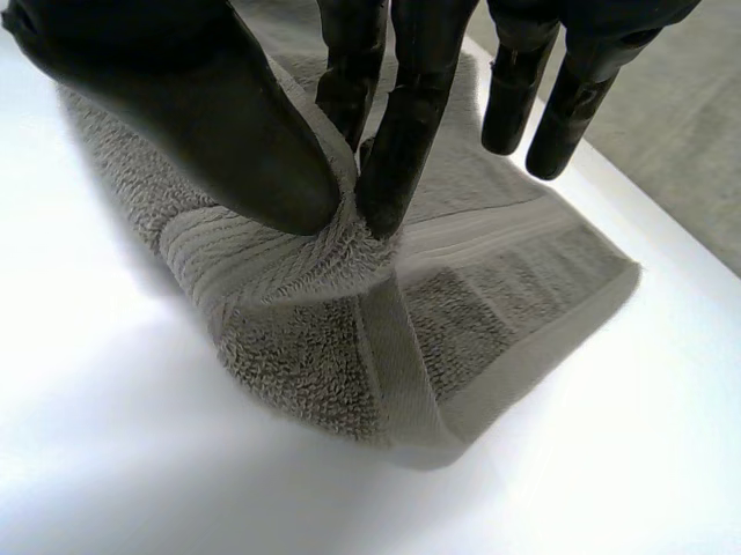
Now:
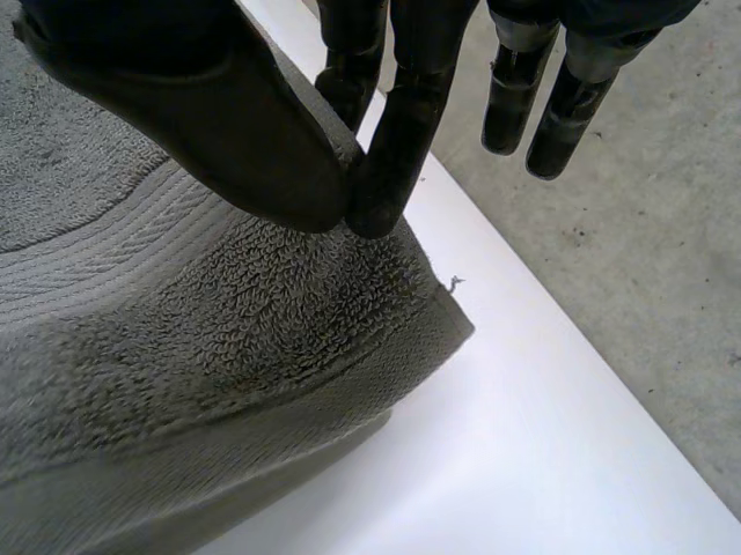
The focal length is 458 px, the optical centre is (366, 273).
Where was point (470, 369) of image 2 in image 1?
[727, 390]
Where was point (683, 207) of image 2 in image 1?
out of view
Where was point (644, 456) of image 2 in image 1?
out of view
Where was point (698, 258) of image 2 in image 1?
out of view
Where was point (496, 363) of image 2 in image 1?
out of view
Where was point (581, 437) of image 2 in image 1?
out of view
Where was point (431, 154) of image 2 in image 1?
[614, 167]
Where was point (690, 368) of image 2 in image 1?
out of view
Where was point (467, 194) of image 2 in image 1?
[659, 206]
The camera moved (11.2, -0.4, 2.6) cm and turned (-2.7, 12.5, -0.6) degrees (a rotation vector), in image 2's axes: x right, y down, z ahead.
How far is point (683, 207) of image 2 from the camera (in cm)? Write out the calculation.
In image 1: out of view, so can't triangulate
Depth ≈ 48.4 cm
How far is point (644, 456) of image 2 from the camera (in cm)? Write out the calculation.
In image 1: out of view, so can't triangulate
Depth ≈ 45.0 cm
